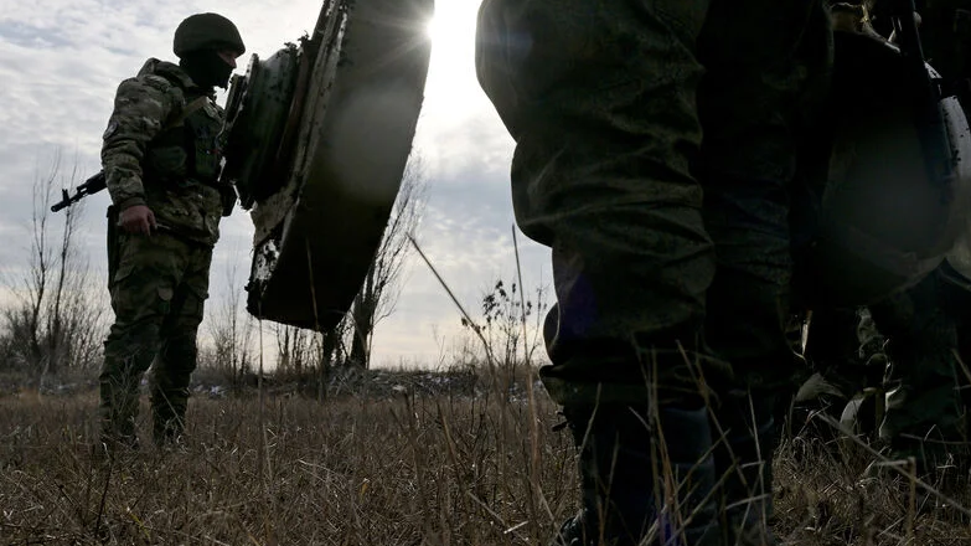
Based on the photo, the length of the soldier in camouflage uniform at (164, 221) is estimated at 1.79 m.
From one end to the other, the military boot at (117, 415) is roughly 0.28 m.
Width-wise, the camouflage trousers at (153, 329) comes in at 0.34 m.
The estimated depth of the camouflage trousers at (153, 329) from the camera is 4.75 m.
